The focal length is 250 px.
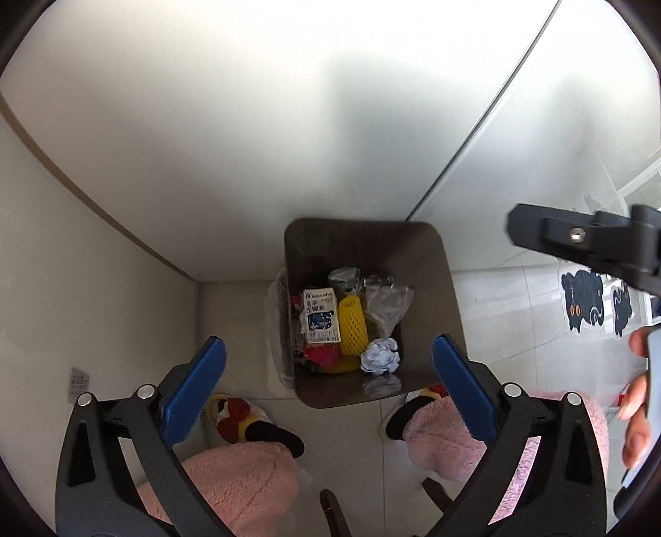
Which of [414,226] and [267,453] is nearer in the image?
[414,226]

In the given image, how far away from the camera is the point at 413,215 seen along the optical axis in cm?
29.4

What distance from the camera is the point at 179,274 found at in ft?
1.393

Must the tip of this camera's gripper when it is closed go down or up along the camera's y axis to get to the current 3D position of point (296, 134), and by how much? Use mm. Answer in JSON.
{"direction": "up", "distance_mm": 128}

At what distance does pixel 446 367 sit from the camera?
9.2cm

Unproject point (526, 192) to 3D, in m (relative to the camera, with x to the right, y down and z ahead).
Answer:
(0.241, -0.091, 0.234)

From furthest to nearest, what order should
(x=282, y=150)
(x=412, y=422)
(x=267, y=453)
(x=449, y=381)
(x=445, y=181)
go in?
1. (x=412, y=422)
2. (x=267, y=453)
3. (x=445, y=181)
4. (x=282, y=150)
5. (x=449, y=381)

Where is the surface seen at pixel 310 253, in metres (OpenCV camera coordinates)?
(-0.027, -0.017, 0.350)

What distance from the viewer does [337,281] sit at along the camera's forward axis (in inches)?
16.18

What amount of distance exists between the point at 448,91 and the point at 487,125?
51mm

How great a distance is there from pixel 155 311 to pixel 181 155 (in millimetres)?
286

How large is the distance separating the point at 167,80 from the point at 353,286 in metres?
0.372

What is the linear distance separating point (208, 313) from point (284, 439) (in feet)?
1.093

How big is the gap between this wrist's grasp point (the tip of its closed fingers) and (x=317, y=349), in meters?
0.254

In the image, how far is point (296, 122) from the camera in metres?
0.150

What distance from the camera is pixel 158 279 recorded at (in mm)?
345

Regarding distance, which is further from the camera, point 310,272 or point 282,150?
point 310,272

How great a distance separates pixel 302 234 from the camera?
11.65 inches

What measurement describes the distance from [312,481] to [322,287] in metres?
0.514

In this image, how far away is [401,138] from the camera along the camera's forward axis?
0.170 metres

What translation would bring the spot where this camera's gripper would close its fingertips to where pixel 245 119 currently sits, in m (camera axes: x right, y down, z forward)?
(-0.057, -0.132, 0.011)

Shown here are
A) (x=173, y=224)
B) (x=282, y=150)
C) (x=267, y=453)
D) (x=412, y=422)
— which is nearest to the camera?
(x=282, y=150)

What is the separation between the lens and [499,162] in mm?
189

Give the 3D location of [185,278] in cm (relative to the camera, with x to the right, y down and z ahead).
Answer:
(-29.1, 2.4, 45.1)

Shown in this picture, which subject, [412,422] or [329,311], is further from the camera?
[412,422]

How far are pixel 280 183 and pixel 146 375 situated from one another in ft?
1.118

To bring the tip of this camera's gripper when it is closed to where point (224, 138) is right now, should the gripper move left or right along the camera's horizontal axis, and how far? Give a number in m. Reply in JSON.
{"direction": "left", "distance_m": 0.076}
